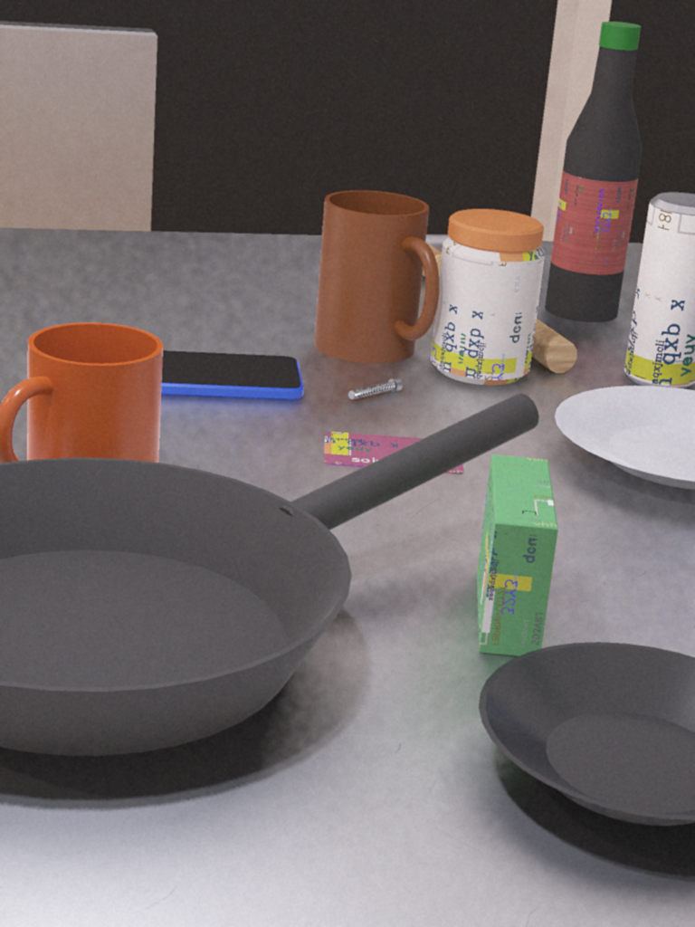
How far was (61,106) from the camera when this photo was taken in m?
2.503

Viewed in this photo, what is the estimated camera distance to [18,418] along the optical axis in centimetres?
102.4

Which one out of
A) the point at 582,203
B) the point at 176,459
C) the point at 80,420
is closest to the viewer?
the point at 80,420

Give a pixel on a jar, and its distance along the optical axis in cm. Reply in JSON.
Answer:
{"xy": [488, 296], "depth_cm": 112.4}

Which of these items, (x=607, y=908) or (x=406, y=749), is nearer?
(x=607, y=908)

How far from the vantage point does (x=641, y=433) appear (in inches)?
42.44

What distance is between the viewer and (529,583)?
774 mm

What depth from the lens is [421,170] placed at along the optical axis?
160.58 inches

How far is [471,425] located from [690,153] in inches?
139.05

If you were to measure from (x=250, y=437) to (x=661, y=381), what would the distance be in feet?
1.063

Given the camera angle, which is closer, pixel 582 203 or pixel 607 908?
pixel 607 908

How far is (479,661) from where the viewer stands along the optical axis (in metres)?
0.782

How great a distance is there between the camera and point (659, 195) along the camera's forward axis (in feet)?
3.777

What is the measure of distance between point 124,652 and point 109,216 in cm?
191.2

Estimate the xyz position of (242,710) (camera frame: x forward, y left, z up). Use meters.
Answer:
(0.702, 0.045, -0.106)

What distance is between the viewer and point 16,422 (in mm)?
1018

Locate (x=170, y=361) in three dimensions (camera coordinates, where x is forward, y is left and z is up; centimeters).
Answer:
(112.2, 12.2, 7.0)

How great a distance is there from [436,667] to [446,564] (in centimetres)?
11.4

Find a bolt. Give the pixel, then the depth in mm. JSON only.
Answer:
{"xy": [377, 388], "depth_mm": 1111}
